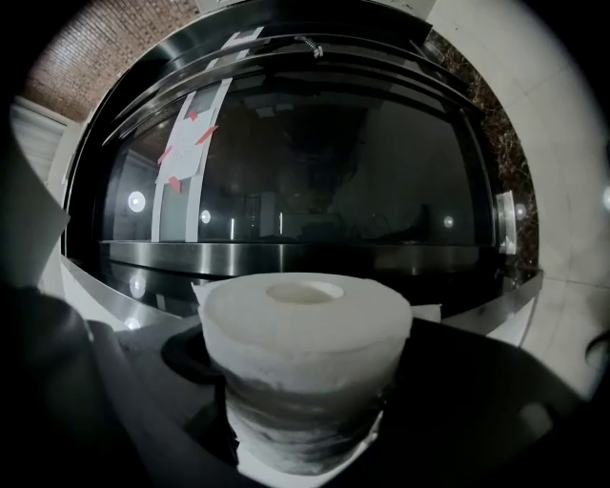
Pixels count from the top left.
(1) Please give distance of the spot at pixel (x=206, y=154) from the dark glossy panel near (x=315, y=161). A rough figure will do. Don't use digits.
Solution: thirty-six centimetres
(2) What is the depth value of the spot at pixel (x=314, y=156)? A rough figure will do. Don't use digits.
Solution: thirty-six centimetres
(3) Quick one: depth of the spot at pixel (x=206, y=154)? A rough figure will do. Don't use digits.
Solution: thirty-seven centimetres
